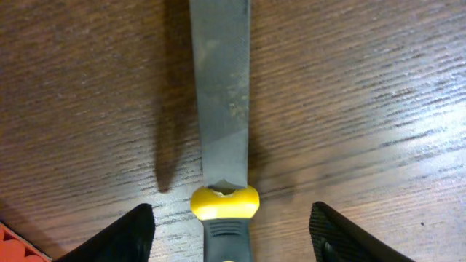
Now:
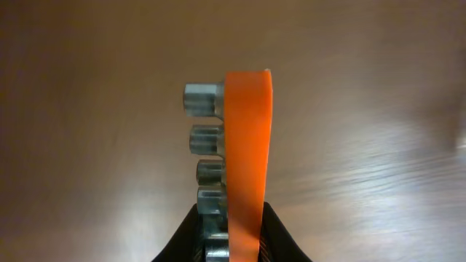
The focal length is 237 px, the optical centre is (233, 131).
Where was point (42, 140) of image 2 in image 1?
out of view
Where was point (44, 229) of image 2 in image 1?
out of view
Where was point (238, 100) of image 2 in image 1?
moved
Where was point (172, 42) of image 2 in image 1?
out of view
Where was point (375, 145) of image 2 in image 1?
out of view
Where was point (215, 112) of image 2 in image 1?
moved
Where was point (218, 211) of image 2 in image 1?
moved
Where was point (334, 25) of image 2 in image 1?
out of view
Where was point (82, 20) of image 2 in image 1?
out of view
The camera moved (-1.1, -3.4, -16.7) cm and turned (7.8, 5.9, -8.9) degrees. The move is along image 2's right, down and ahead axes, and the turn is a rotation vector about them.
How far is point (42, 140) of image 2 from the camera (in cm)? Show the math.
Match in image 1: out of view, so can't triangulate
Depth ≈ 24.1 cm
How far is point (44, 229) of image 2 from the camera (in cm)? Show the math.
Match in image 1: out of view, so can't triangulate
Depth ≈ 27.6 cm
